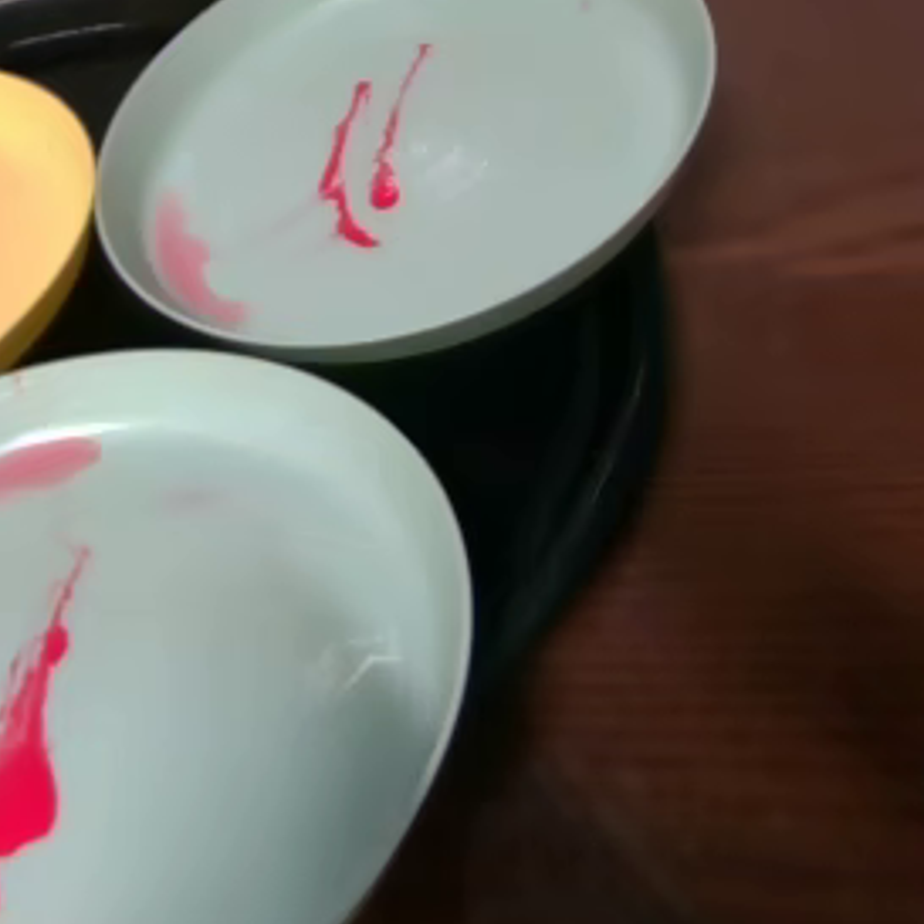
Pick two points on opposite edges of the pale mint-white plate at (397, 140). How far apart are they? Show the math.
Physical size ≈ 18.0 cm
Opposite edges: (108, 257), (708, 17)
Size in pixels = √((708 − 108)² + (257 − 17)²) = 646 px
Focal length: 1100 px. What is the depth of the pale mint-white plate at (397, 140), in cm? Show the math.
Distance = focal length × physical size / size in pixels = 1100 × 18.0 / 646 = 30.7 cm
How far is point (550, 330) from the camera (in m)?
0.29
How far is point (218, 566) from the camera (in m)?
0.24
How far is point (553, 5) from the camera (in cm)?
34.8
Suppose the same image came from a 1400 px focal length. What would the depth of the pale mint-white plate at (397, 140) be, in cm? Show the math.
Distance = focal length × physical size / size in pixels = 1400 × 18.0 / 646 = 39.0 cm
